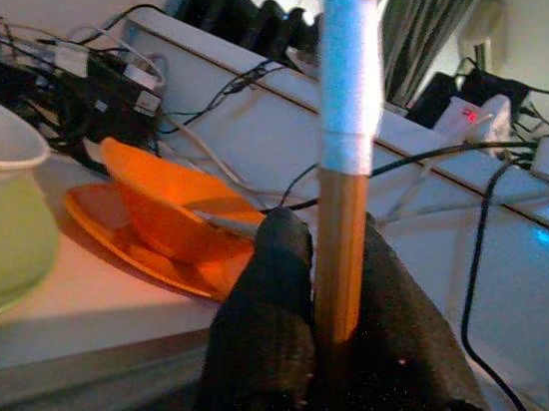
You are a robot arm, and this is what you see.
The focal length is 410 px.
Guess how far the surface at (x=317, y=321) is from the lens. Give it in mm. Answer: 64
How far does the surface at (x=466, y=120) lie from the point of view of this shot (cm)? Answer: 48.5
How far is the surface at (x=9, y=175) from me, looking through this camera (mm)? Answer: 201
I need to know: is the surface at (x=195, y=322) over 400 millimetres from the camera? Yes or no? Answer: no
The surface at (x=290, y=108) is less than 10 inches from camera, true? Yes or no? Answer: no
